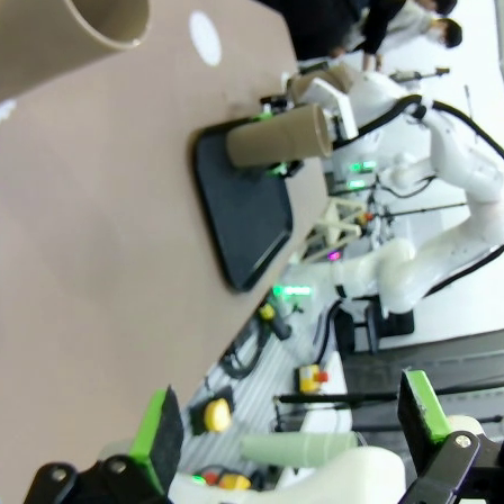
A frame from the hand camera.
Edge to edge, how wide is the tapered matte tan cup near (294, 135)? 7.2 centimeters
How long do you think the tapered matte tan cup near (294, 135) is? 16.7 centimeters
